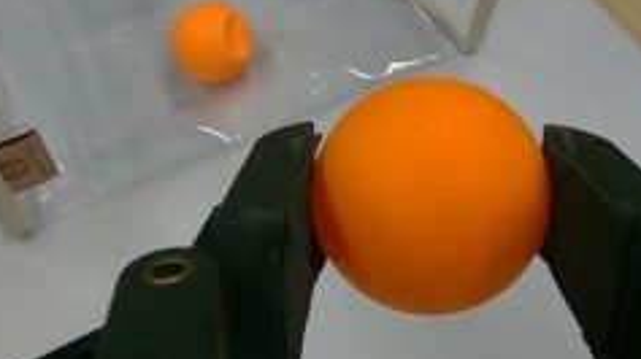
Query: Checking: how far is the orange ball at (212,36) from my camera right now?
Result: approximately 0.279m
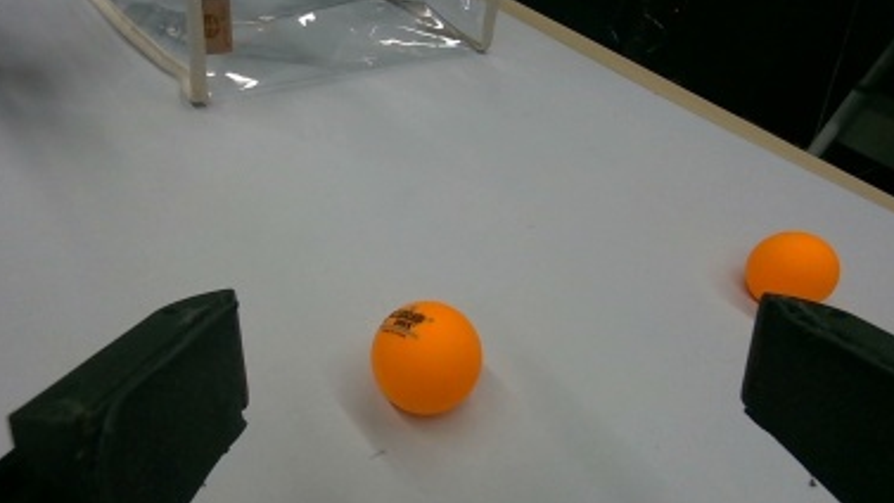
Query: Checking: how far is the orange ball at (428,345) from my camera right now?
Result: approximately 0.168m
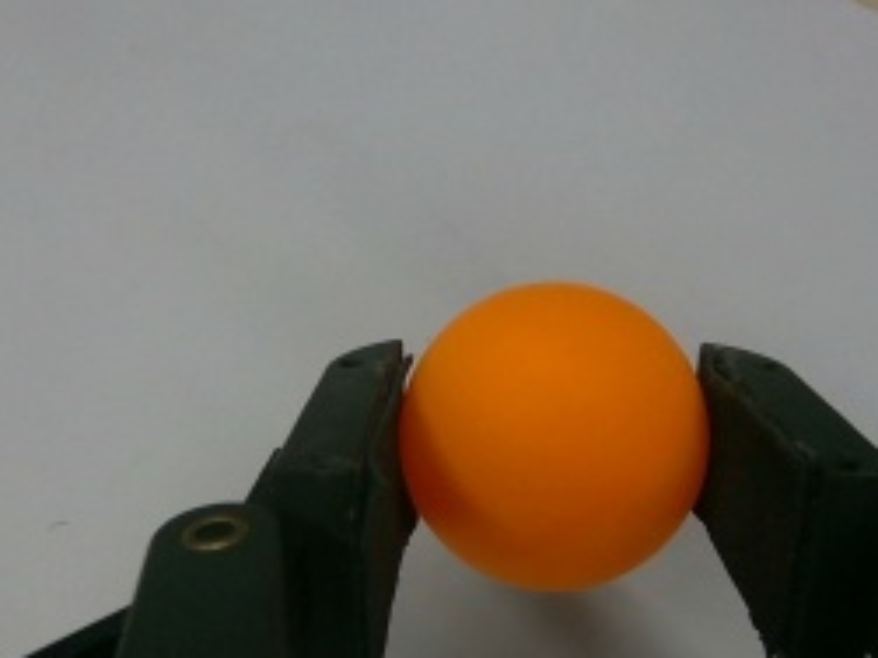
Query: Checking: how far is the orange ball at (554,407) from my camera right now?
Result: approximately 0.075m
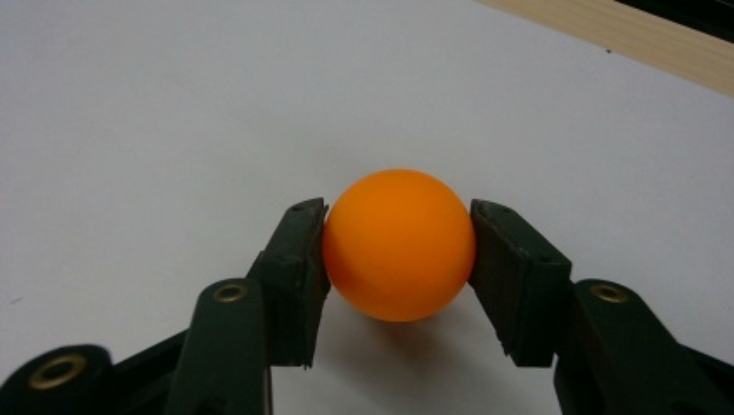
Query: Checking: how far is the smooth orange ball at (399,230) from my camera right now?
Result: approximately 0.076m
